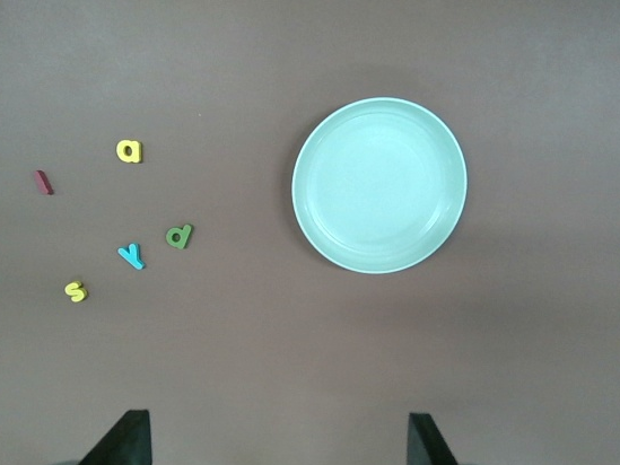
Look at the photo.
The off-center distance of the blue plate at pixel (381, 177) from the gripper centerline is 0.095 meters to the right.
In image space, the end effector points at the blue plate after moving up.
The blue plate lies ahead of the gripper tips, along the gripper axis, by 0.363 meters.
